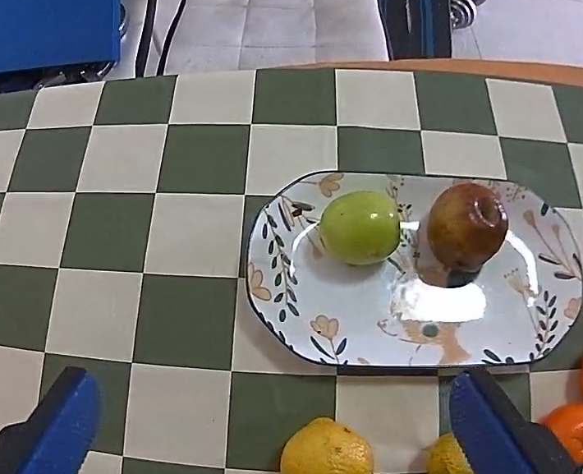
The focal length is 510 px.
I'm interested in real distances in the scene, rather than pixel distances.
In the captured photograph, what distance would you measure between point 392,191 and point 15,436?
1.192ft

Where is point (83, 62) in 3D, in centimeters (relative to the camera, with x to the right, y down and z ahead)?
(-38.9, -32.9, 84.8)

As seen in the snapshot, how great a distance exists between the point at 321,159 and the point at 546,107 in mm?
254

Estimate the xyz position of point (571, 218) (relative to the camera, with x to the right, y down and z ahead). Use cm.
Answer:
(26.3, -1.6, 42.1)

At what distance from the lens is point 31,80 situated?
2.835 feet

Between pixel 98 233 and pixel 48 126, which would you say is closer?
pixel 98 233

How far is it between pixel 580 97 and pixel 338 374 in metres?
0.400

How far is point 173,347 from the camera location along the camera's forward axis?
1.246ft

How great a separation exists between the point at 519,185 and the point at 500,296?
0.383 ft

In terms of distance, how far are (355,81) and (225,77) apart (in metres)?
0.131

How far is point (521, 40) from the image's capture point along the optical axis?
1491 mm

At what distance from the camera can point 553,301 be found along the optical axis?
377 millimetres

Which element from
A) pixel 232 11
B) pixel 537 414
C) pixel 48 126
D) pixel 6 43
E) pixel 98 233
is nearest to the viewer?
pixel 537 414

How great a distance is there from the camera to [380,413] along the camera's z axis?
0.359 metres

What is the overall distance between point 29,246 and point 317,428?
0.299 m

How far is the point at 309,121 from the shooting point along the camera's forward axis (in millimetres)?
462

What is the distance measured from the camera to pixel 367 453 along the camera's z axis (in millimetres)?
306

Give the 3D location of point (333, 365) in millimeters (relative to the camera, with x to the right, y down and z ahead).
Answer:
(30, 91, 346)

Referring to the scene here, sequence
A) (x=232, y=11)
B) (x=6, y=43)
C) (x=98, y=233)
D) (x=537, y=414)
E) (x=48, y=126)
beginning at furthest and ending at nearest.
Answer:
(x=232, y=11), (x=6, y=43), (x=48, y=126), (x=98, y=233), (x=537, y=414)

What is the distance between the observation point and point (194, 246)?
0.414 m

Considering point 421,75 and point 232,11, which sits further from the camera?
point 232,11

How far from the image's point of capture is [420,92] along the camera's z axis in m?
0.477

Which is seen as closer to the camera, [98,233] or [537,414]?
[537,414]
